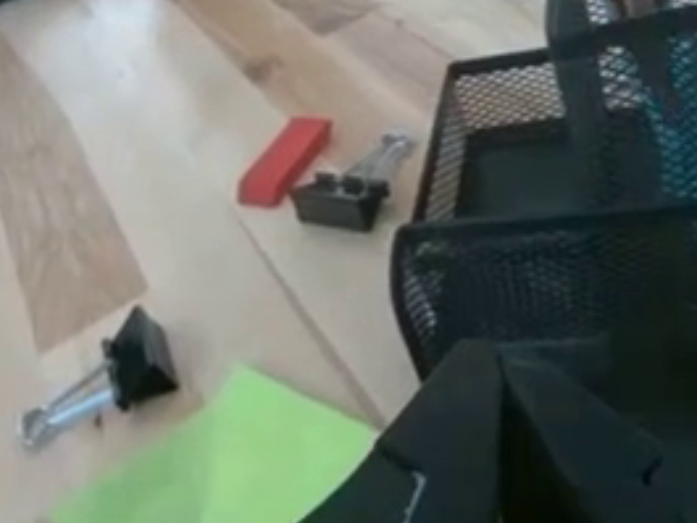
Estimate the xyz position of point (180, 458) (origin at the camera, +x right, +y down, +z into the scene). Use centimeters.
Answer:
(-5.0, 6.0, 26.5)

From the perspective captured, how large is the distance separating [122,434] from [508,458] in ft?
0.726

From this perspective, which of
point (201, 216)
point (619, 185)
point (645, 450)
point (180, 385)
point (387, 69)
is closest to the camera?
point (645, 450)

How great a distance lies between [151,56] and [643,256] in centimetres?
34.8

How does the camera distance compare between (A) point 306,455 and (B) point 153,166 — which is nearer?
(A) point 306,455

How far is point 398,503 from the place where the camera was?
0.064 m

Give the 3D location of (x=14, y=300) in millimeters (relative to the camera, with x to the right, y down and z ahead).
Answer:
(-136, 16, 360)

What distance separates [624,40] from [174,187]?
0.242 metres

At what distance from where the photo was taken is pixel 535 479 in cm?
8.0

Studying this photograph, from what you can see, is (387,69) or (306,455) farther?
(387,69)

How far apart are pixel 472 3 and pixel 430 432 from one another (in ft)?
1.224

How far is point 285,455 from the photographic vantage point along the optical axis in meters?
0.252

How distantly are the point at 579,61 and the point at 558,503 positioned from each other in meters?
0.139

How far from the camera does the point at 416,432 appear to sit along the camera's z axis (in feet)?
0.256

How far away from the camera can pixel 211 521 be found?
0.245m

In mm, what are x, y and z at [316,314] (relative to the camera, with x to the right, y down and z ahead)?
(-10, 18, 295)

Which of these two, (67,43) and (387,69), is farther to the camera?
(67,43)

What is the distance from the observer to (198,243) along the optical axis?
13.67 inches

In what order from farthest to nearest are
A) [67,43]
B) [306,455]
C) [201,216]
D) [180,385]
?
1. [67,43]
2. [201,216]
3. [180,385]
4. [306,455]

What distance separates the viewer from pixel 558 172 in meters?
0.303

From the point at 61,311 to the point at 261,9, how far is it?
0.229 metres

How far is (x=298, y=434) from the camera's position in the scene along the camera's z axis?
25.6 cm

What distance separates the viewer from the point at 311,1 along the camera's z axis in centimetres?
47.8
